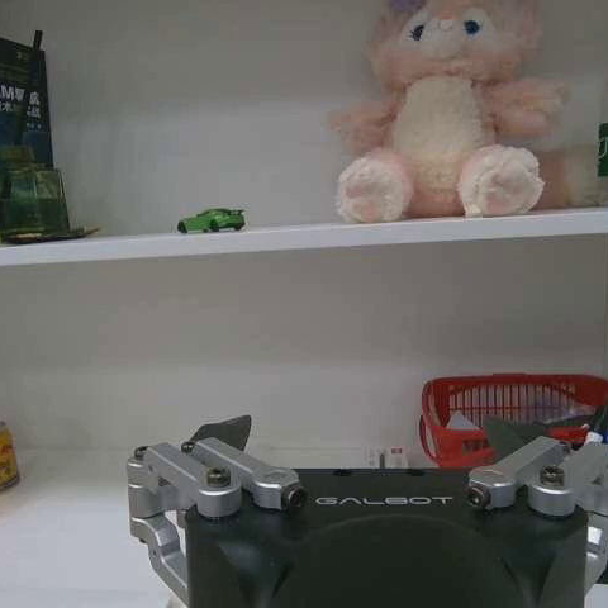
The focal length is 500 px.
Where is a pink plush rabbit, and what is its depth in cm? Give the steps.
Position in the image: (446, 56)
Endpoints: (340, 111), (559, 111)
Span in the image = 559 - 340 = 219 px
True span ≈ 23.6 cm
Distance from the camera = focal length · true span / span in the image = 500 · 23.6 / 219 = 53.9 cm
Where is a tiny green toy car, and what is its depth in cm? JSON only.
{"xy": [212, 221], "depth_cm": 52.7}
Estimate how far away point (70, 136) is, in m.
0.72
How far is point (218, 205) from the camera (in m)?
0.71
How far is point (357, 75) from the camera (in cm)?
64.9
